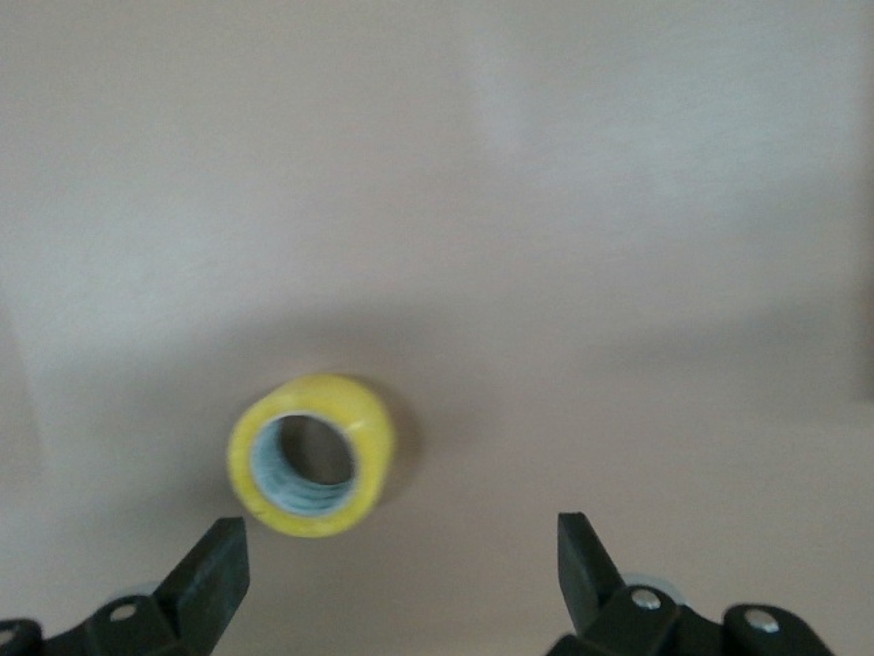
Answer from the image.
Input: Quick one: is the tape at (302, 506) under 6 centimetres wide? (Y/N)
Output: N
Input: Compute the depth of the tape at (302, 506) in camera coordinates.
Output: The tape at (302, 506) sits about 0.377 metres away.
